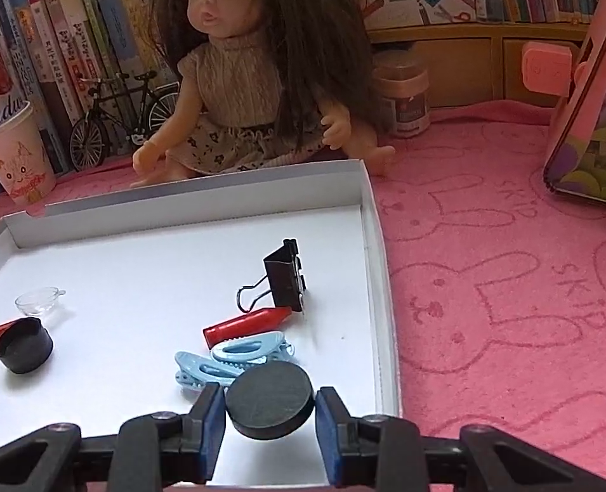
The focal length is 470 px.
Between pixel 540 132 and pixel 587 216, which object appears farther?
pixel 540 132

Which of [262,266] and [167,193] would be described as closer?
[262,266]

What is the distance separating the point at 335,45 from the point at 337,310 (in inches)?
8.29

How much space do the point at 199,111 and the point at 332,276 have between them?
0.217m

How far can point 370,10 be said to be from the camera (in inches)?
15.98

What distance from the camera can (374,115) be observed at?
382mm

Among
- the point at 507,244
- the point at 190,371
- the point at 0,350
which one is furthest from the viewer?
the point at 507,244

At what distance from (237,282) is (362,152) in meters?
0.152

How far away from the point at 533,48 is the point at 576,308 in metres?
0.197

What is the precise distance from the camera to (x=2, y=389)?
22.4 centimetres

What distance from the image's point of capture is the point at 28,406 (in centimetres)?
21.3

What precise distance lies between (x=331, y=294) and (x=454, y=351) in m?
0.074

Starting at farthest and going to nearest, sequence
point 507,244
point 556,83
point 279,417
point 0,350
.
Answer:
point 556,83 → point 507,244 → point 0,350 → point 279,417

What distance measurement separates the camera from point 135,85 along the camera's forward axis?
471mm

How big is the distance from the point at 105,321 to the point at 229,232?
0.103 metres

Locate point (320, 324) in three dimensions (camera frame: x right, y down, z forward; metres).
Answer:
(0.009, 0.039, 0.236)

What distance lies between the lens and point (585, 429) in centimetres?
16.2

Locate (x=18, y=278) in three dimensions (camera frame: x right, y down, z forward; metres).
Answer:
(-0.220, 0.022, 0.319)

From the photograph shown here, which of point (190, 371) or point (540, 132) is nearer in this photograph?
point (190, 371)

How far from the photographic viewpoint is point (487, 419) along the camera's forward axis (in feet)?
0.584

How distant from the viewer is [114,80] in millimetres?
469

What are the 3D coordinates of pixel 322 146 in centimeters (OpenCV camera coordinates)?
(1.6, -8.1, 38.0)

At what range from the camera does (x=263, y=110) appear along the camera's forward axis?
14.95 inches
